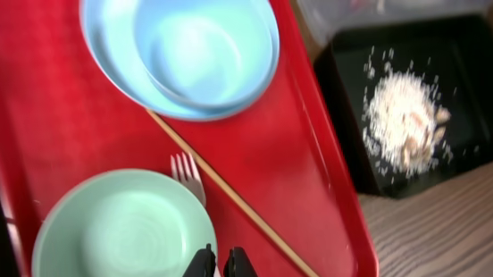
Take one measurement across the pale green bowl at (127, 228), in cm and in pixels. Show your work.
True span ≈ 12.6 cm
Opposite edges: (35, 245), (216, 245)
Span in pixels = 216 − 35 = 181 px
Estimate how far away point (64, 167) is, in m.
0.239
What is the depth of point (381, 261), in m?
0.316
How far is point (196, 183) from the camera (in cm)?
26.6
